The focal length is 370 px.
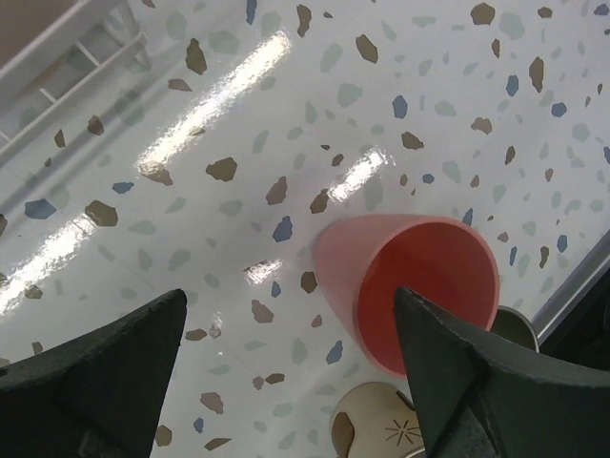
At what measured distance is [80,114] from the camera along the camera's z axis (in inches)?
8.41

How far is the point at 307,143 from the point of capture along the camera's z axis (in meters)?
0.25

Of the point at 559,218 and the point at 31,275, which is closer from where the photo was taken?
the point at 31,275

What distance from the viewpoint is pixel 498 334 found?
0.753 ft

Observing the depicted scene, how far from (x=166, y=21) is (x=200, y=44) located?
2.2 centimetres

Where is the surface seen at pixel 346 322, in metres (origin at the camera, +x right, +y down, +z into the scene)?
(0.017, 0.042, 0.175)

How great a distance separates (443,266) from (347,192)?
0.09m

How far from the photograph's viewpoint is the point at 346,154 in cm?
26.1

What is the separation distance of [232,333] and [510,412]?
215 mm

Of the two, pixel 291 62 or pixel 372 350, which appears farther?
pixel 291 62

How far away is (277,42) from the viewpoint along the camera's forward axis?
0.24m

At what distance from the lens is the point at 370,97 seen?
0.26 metres

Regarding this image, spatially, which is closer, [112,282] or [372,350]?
[372,350]

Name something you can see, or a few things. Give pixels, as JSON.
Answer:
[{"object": "red-pink cup", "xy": [419, 286]}]

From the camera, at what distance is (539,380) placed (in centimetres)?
5.9

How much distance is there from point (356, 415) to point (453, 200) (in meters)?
0.17

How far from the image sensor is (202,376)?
10.07 inches

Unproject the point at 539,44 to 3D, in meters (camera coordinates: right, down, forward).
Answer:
(0.181, -0.148, 0.291)
